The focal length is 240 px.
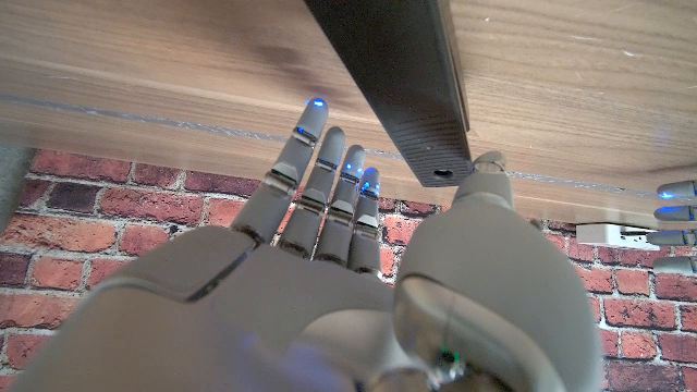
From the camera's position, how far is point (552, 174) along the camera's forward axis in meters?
0.314

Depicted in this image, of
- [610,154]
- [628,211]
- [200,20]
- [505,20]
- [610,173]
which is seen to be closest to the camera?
[505,20]

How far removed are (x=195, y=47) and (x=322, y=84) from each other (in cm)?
8.7

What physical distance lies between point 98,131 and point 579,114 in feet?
1.868

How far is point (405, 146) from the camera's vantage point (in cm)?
13.7

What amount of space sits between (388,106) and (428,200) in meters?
0.463

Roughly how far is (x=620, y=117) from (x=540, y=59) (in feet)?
0.342

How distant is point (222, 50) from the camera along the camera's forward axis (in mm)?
164

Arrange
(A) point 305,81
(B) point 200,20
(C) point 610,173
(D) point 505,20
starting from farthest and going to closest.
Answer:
(C) point 610,173 > (A) point 305,81 > (B) point 200,20 > (D) point 505,20

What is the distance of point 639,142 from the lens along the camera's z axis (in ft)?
0.705

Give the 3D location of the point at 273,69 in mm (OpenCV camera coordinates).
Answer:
(-57, -90, 175)

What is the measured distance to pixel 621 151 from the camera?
23.4 centimetres

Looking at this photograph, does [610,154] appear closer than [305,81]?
No

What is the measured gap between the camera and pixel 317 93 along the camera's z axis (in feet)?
0.649

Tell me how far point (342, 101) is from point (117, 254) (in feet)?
1.935

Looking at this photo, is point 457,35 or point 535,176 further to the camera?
point 535,176

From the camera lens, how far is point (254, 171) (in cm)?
47.3

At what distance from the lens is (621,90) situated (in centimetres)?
15.9

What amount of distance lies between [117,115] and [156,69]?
0.522 feet

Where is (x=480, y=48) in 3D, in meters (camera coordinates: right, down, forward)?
(0.073, -0.083, 0.139)

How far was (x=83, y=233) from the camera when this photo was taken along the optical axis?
1.635ft

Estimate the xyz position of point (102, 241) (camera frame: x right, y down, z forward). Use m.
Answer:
(-0.517, 0.071, 0.501)

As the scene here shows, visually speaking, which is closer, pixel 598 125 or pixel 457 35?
pixel 457 35
